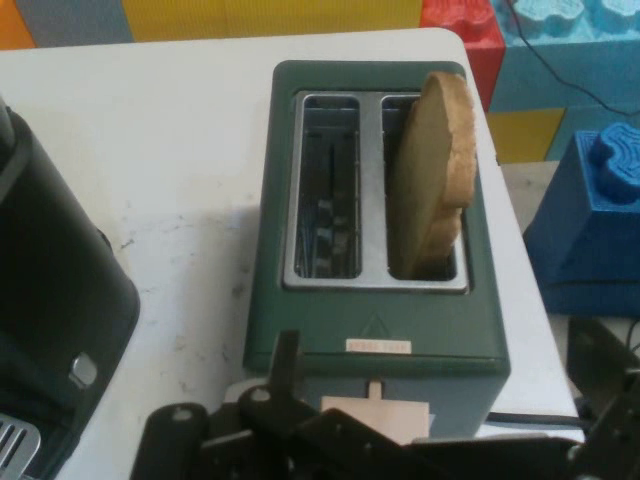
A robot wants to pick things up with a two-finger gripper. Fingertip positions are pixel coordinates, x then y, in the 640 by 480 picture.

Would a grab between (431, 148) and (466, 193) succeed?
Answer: No

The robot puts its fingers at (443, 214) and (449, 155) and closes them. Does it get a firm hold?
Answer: No

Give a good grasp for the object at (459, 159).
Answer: [[407, 149], [484, 151]]

